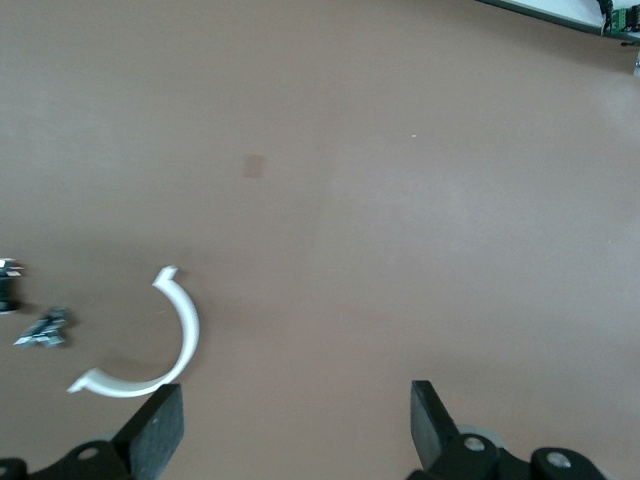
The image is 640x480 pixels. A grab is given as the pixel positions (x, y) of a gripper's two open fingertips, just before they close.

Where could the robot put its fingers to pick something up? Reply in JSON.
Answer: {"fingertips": [[30, 319], [68, 348]]}

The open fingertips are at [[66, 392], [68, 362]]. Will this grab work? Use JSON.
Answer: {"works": false, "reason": "misses"}

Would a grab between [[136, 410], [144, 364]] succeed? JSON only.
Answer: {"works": true}

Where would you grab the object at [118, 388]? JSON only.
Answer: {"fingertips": [[115, 398], [119, 373]]}

